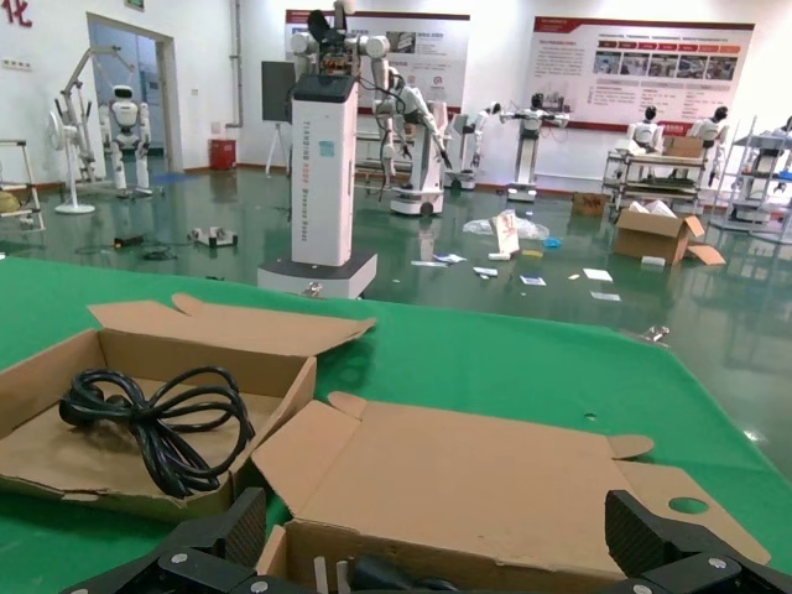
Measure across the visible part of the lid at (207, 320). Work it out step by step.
True size ~ 31.4 cm
Endpoints: (91, 305), (352, 340)
Size in the image = sqrt((352 - 91)**2 + (340 - 305)**2) = 263 px
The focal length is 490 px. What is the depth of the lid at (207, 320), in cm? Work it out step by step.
Depth = focal length * true size / size in the image = 490 * 31.4 / 263 = 58.5 cm
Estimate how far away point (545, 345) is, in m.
0.683
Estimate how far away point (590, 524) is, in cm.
32.3
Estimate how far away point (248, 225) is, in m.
4.707
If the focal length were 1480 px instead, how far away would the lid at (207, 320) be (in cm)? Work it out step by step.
Depth = focal length * true size / size in the image = 1480 * 31.4 / 263 = 176.7 cm
